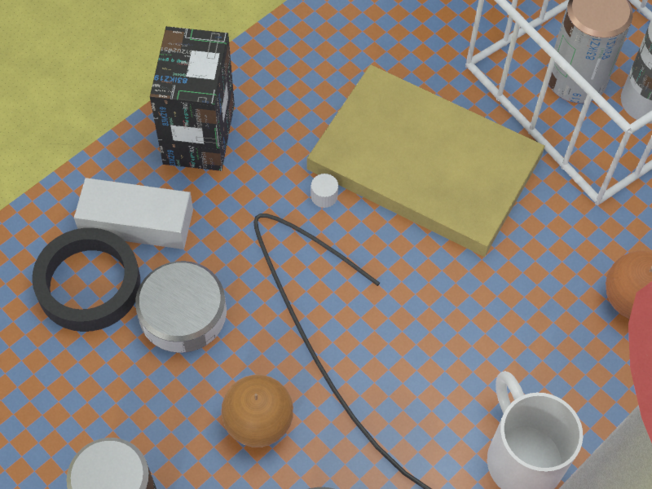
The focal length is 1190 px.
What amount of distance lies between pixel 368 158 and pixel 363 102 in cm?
7.0

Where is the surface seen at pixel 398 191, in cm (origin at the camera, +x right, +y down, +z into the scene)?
(7.3, -5.4, 120.1)

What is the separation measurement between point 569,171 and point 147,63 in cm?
115.8

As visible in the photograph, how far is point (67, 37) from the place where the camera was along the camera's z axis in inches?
87.56

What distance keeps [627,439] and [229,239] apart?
662 millimetres

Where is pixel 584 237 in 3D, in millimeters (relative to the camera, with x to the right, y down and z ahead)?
(263, -7, 1207)

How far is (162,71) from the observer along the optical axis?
3.749 feet

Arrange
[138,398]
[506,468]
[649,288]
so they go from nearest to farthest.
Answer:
[649,288] < [506,468] < [138,398]

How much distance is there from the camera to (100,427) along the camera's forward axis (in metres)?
1.103

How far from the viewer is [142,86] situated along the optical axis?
2.175m

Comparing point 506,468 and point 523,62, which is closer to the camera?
point 506,468

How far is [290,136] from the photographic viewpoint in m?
1.258

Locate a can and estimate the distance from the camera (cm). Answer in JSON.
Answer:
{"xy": [590, 45], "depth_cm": 119.3}

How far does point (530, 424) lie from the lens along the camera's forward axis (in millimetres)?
1099

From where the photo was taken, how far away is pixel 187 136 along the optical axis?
1184 mm

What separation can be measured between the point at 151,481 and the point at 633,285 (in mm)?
480

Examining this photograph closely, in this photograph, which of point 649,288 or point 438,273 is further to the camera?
point 438,273

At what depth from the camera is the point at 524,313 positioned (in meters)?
1.166
